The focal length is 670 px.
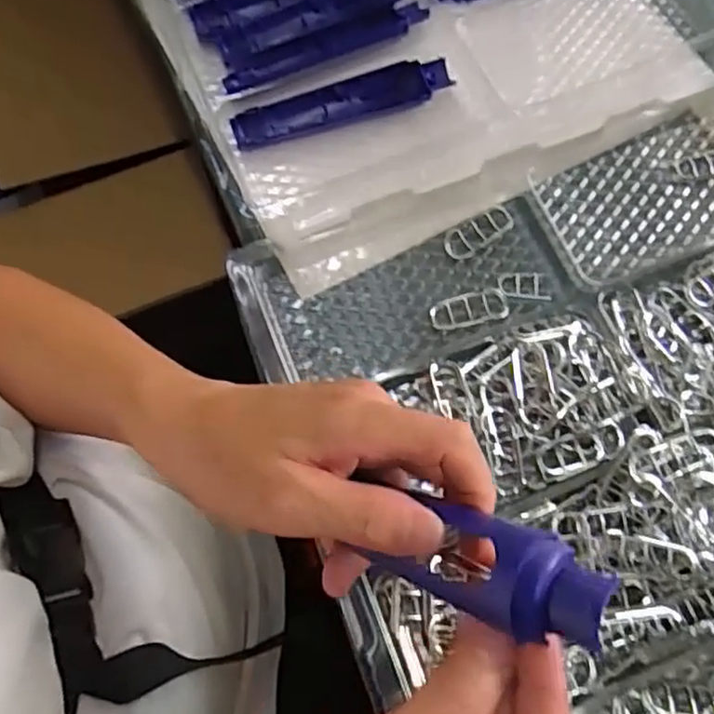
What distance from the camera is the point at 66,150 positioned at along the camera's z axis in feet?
2.708

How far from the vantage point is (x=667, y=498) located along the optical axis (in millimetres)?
365

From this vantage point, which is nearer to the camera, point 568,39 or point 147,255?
point 568,39

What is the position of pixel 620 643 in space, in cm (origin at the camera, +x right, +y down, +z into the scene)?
(14.6, 15.7, 36.8)

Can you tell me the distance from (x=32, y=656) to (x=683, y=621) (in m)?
0.323

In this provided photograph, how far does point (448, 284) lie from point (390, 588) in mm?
198

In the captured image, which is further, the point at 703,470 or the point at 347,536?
the point at 703,470

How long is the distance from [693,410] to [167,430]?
30.7 cm

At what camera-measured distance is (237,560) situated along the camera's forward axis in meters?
0.480

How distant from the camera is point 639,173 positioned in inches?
18.56

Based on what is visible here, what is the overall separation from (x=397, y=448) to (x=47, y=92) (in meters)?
0.746

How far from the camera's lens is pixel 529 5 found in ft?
1.729

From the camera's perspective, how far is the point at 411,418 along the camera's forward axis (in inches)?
10.91

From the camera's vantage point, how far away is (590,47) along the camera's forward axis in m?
0.510

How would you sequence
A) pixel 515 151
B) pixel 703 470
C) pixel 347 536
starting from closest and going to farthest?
pixel 347 536 < pixel 703 470 < pixel 515 151

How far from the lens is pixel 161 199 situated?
2.363 feet

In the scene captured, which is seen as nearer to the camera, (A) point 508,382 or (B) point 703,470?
(B) point 703,470

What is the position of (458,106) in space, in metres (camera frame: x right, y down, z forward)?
(0.078, -0.191, 0.494)

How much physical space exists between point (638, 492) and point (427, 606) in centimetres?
13.4

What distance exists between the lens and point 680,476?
365 millimetres

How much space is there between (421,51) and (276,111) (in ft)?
0.403

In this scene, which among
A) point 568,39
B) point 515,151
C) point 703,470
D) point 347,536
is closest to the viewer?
point 347,536

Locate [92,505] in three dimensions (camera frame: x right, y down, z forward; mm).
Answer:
(-151, 84, 406)
